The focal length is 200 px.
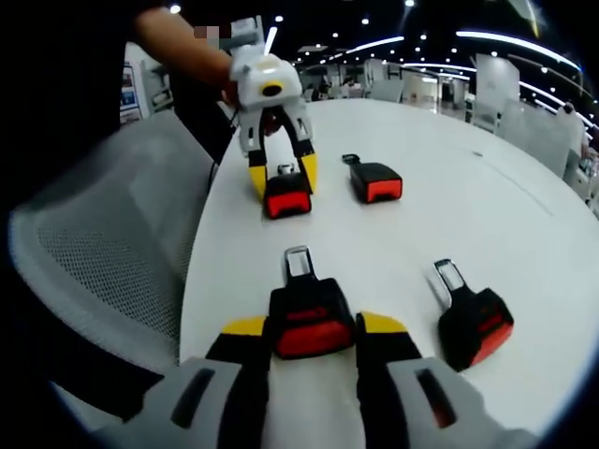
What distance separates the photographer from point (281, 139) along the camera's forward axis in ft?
1.63

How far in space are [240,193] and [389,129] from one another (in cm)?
47.1

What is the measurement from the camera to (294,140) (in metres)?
0.24

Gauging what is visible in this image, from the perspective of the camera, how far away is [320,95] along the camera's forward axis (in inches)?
194.70

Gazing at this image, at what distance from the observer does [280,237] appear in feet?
0.66

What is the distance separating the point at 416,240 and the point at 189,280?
22.9cm

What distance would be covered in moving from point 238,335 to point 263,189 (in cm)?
19.2

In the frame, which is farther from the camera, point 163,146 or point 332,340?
point 163,146

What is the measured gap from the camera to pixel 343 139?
0.43m

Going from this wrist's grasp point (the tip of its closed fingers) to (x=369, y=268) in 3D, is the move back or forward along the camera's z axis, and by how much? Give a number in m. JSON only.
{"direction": "forward", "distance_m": 0.032}

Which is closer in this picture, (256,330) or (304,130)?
(256,330)

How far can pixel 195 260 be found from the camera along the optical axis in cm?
19.1

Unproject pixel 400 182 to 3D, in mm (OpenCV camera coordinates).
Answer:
(108, -54, 206)

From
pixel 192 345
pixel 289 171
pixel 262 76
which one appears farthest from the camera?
pixel 289 171

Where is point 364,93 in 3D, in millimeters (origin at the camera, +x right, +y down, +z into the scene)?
(1673, -3940, 4528)

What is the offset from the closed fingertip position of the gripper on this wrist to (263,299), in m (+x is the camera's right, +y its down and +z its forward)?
(-0.038, -0.006, 0.022)

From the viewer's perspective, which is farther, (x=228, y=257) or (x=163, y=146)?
(x=163, y=146)

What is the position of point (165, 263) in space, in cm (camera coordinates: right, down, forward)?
(-16.4, 3.9, 18.5)

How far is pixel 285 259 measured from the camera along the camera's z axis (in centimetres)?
17.4

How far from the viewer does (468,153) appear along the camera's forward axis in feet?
1.12

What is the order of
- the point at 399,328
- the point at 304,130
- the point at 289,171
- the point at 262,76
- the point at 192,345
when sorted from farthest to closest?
the point at 289,171 > the point at 304,130 > the point at 262,76 > the point at 192,345 > the point at 399,328

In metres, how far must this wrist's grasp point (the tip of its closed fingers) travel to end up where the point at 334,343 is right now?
0.03

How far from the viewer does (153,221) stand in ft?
0.63

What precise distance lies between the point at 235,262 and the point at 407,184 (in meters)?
0.24

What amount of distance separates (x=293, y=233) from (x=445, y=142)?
50.2 centimetres

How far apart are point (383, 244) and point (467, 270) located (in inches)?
3.50

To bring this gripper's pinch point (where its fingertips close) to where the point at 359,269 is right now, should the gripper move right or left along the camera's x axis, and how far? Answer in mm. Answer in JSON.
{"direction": "right", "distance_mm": 40}
